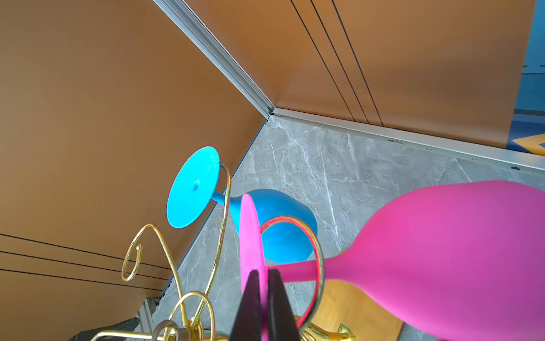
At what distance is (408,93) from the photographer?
15.55 inches

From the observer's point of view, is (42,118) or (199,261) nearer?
(42,118)

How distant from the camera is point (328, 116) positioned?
0.63 meters

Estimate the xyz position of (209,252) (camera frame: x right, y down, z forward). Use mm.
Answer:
(-186, 222, 658)

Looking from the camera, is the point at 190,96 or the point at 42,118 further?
the point at 190,96

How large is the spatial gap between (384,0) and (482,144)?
1.011 ft

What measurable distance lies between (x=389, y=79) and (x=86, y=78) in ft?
2.10

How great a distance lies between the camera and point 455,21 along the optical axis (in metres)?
0.26

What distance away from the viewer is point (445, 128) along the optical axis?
1.384 ft

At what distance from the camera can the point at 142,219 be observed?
65.4cm

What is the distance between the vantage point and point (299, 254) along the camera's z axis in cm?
28.7

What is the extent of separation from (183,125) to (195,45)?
0.711ft

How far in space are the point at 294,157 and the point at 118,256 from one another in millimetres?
575

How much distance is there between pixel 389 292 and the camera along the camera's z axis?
117mm

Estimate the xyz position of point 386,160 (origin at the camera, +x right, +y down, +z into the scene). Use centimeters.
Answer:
(23.4, -2.1, 46.6)

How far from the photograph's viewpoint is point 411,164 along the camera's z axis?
1.428 ft

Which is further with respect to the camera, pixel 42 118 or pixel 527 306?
pixel 42 118

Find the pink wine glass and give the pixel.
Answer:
(468, 260)
